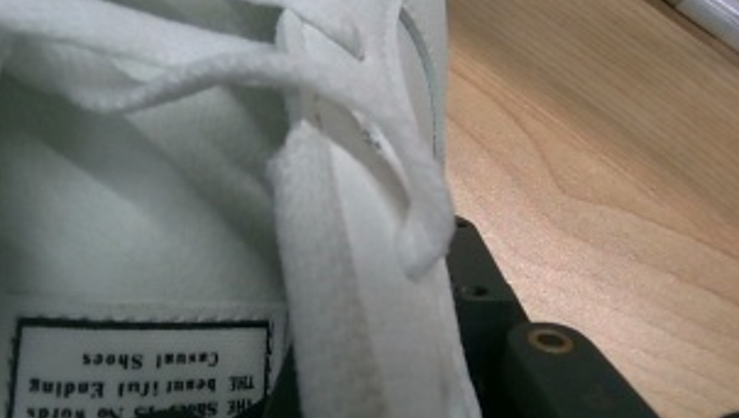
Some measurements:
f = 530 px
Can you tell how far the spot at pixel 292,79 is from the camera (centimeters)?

Maybe 8 centimeters.

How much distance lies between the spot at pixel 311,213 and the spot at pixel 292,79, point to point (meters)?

The distance is about 0.02 meters.

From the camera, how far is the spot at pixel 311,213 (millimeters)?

About 68 millimeters from the camera.

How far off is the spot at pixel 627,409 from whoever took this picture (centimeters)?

Looks like 6 centimeters.

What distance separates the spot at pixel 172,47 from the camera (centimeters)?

I'd say 8 centimeters.

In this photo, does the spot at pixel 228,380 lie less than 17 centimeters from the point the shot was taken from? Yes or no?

yes

